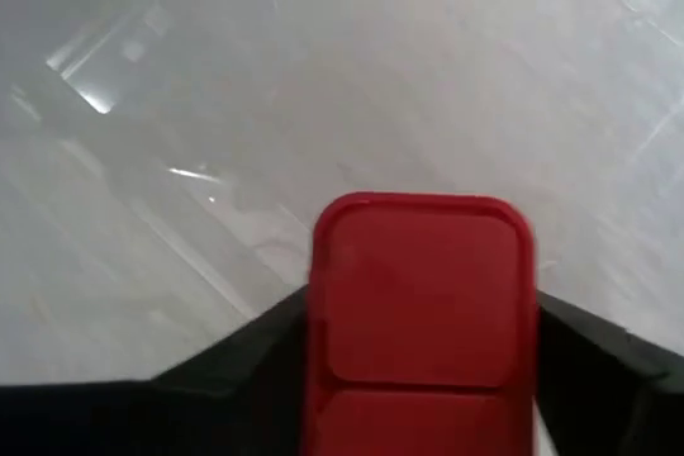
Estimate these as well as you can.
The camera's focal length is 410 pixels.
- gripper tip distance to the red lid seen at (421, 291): 2.4 cm
